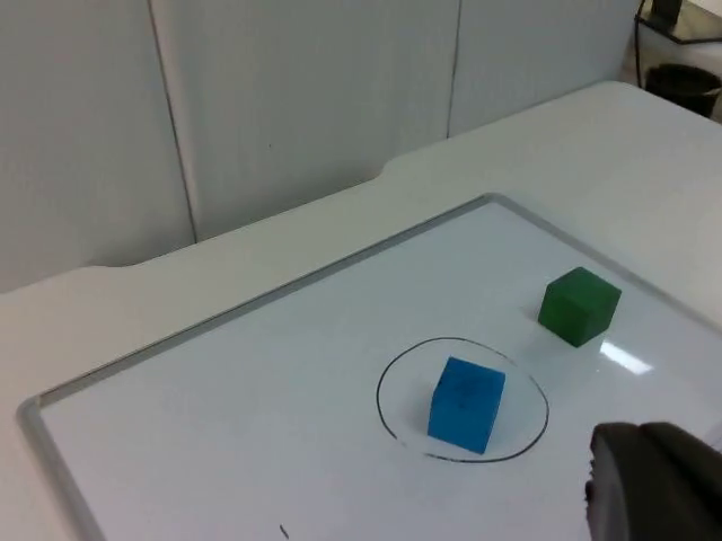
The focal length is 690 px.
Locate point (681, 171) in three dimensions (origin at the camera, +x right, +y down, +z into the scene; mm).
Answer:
(422, -148, 931)

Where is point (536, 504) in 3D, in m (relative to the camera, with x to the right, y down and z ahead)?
(0.129, 0.167, 0.525)

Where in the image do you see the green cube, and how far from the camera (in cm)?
(578,306), 63.2 cm

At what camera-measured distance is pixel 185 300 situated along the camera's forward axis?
700 mm

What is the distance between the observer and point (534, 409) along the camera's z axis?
23.42 inches

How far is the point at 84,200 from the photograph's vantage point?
2.343 ft

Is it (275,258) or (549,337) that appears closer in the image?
(549,337)

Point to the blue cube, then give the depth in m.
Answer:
(465,404), 0.537 m

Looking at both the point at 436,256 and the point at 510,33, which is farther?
the point at 510,33

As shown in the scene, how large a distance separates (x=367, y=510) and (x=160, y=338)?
265 millimetres

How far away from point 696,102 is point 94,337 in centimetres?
107.2

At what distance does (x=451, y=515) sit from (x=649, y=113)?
0.793 meters

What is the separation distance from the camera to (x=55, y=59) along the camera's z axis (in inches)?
24.40

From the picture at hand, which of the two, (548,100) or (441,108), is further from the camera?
(548,100)

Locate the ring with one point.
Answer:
(384, 395)

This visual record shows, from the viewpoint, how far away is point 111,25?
0.632 meters

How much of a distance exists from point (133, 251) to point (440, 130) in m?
0.455

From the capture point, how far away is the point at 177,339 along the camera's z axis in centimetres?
65.3

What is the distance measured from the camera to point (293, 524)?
1.666 feet

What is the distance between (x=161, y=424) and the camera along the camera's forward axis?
576 millimetres
